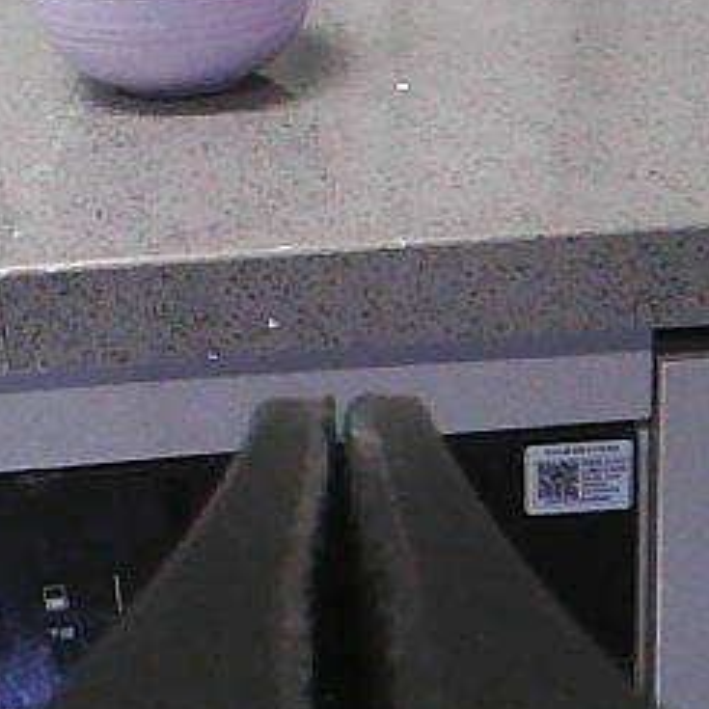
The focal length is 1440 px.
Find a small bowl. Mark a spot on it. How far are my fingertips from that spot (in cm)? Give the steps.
Where the fingertips would meet: pixel (340, 506), depth ≈ 12.0 cm
Small bowl: pixel (160, 10), depth ≈ 58.4 cm
Ahead = object depth − fingertip depth = 58.4 − 12.0 = 46.4 cm
Right of the fingertips ≈ -7.3 cm
Down from the fingertips ≈ -8.6 cm
Total distance = √(ahead² + right² + down²) = √(46.4² + (-7.3)² + (-8.6)²) = 47.8 cm
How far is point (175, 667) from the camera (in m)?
0.077
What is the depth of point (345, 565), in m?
0.102
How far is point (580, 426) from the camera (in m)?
0.530
